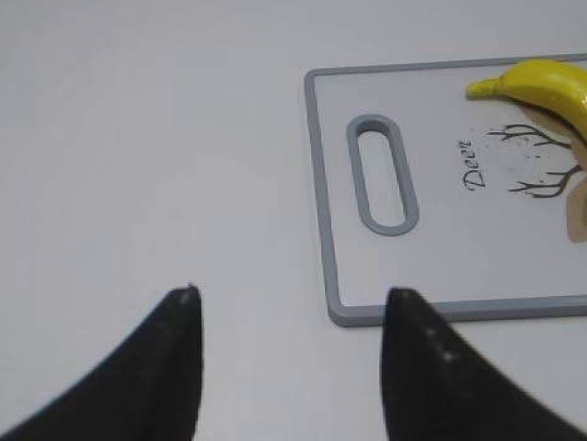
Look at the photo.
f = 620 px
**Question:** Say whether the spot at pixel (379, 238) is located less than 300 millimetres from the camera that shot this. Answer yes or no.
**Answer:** no

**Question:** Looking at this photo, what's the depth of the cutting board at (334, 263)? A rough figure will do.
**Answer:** about 403 millimetres

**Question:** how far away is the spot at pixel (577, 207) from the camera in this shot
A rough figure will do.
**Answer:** about 420 millimetres

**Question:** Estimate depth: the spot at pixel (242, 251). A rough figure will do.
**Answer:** about 414 millimetres

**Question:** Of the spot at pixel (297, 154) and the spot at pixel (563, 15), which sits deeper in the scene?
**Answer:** the spot at pixel (563, 15)

